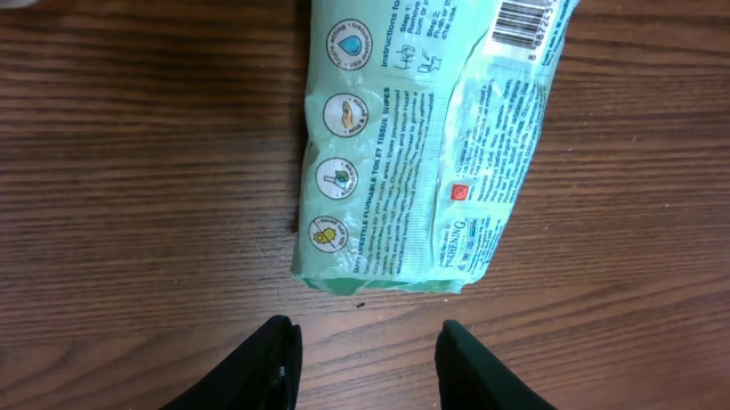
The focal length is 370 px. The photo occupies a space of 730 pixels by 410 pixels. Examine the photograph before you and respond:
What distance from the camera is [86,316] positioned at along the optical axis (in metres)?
0.151

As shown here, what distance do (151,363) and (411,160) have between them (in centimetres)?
15.3

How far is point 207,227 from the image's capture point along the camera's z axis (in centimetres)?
14.1

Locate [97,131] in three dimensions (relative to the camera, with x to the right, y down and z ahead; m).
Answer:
(-0.087, -0.024, 0.118)

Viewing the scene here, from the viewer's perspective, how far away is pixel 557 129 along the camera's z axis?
0.470 ft

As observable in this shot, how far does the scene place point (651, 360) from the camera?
0.761 ft

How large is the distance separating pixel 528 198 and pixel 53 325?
20.5 centimetres

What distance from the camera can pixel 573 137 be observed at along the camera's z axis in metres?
0.146

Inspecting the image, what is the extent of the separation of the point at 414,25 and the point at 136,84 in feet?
0.283

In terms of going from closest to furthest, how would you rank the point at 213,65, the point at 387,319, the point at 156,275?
the point at 213,65 < the point at 156,275 < the point at 387,319

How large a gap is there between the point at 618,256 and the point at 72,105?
0.769 feet

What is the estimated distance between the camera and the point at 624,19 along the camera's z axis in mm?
127

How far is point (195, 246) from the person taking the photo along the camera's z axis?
0.472ft

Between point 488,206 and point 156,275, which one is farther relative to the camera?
point 156,275

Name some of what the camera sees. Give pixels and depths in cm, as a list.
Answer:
- barcode (532, 16): 10.2 cm
- pack (416, 148): 11.3 cm

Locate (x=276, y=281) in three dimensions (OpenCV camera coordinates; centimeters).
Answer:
(-3.8, 3.2, 15.8)

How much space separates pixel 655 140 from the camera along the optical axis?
15.3 cm

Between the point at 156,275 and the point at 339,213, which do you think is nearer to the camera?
the point at 339,213
